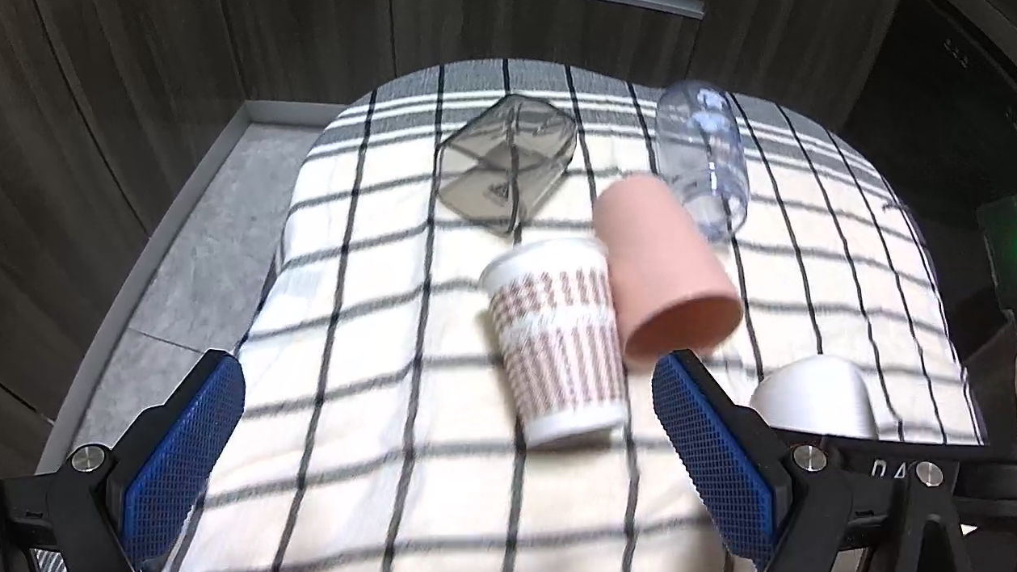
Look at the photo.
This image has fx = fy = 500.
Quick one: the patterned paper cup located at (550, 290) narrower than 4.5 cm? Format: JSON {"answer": false}
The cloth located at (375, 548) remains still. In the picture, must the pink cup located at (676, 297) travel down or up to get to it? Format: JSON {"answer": "down"}
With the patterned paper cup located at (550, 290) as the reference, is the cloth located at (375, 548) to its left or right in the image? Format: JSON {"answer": "left"}
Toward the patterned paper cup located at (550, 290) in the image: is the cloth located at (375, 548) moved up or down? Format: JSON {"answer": "up"}
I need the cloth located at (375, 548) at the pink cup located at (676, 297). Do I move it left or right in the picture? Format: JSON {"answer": "right"}
